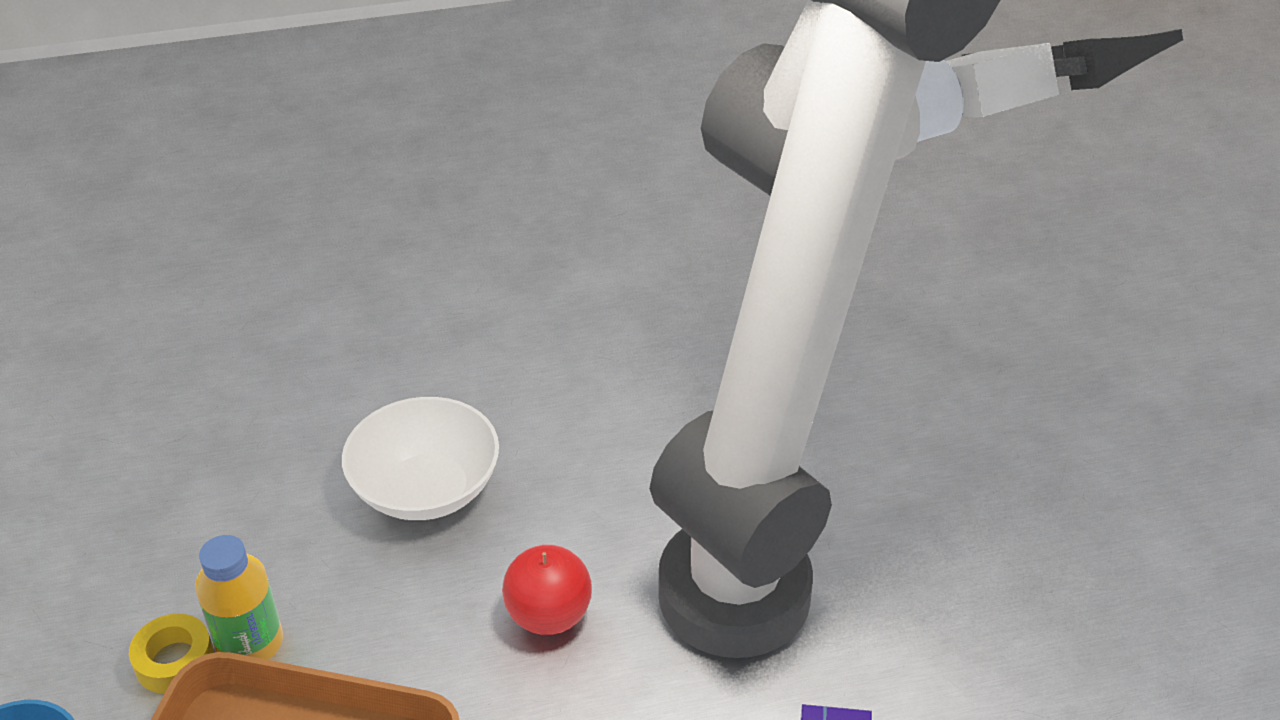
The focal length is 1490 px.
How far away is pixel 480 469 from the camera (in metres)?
1.167

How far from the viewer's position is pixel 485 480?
1.125 meters

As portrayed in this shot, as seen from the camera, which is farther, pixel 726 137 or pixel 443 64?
pixel 443 64

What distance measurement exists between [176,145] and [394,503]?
56.7 centimetres

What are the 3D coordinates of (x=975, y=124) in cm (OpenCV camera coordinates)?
(34.6, -24.3, 153.6)

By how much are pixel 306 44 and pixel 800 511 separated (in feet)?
3.099

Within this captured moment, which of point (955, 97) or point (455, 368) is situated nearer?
point (955, 97)

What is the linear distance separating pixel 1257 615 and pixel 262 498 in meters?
0.752

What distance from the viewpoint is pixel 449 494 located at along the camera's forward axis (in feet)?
3.815

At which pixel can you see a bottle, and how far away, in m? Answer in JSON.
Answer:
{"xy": [237, 600], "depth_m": 1.004}

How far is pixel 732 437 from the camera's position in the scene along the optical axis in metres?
0.957

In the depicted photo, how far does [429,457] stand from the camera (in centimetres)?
119.2

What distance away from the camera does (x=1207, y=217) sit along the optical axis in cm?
141.9

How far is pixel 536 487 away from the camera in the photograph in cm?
117.3

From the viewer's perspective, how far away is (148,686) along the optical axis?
3.390 ft

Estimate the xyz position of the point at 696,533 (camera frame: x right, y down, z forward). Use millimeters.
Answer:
(38, 116, 998)

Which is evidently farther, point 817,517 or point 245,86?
point 245,86

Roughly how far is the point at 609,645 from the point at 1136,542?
0.409m
